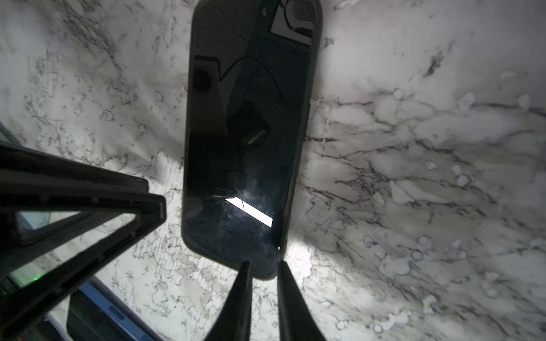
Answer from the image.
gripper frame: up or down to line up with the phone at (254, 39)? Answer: You'd move up.
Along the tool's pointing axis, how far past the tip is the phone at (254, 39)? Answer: 5.9cm ahead.
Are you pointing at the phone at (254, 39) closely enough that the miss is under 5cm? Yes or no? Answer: No.
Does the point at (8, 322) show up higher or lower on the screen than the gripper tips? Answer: In the image, the point at (8, 322) appears lower than the gripper tips.
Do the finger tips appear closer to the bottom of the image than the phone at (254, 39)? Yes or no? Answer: Yes.
